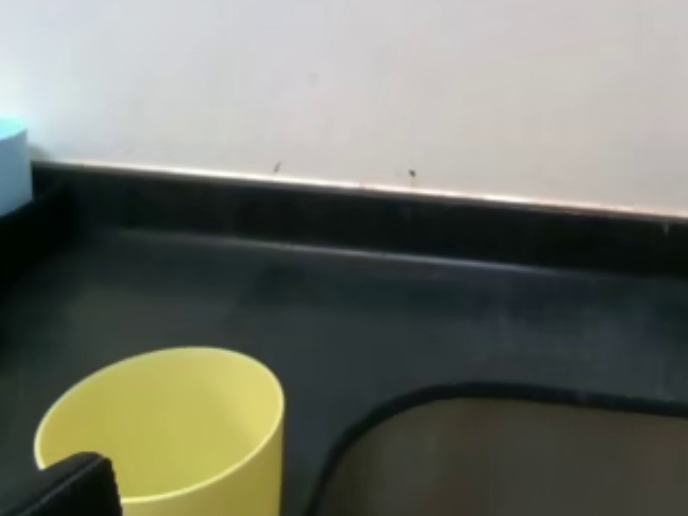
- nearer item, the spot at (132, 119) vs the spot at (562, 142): the spot at (562, 142)
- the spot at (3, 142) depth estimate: 501 millimeters
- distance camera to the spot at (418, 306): 445 millimeters
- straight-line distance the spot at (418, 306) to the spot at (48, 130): 312 millimeters
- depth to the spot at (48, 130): 559 millimeters
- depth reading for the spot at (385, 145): 491 millimeters
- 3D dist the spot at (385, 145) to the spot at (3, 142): 250 millimeters
